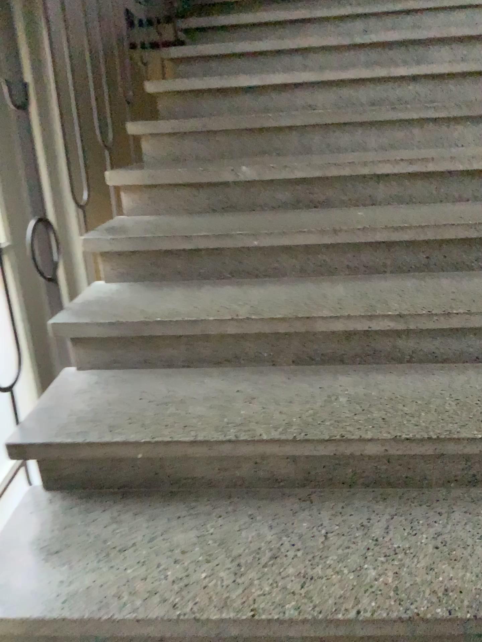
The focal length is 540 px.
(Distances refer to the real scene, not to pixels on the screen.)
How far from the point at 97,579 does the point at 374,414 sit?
67 cm

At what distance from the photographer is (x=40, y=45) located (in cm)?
218

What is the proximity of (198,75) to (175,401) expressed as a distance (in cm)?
188

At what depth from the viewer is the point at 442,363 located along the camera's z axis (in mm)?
1426

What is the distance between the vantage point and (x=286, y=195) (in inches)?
74.8

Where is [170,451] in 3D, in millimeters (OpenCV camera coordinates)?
(-151, 299, 1164)

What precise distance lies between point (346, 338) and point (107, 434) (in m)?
0.66

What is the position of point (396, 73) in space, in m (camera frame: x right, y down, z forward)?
(0.68, -1.05, 2.34)

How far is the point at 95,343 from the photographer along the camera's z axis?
1487 millimetres

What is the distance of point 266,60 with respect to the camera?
266 centimetres

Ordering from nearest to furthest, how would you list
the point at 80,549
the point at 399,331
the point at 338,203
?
the point at 80,549, the point at 399,331, the point at 338,203

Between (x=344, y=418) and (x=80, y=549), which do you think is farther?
(x=344, y=418)

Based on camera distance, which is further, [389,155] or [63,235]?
[63,235]

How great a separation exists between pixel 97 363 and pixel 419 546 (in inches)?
36.4

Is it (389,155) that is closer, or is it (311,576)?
(311,576)

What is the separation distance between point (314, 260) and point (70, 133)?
4.64ft

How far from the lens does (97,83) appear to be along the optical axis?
2.76 metres

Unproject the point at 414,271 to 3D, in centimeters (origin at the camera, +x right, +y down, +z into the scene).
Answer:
(53, -13, 164)

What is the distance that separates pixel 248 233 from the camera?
1710mm

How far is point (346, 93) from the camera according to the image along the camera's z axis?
2256 mm

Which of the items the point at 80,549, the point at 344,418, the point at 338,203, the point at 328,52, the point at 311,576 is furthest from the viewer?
the point at 328,52

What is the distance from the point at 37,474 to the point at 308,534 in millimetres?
654

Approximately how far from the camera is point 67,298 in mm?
1689
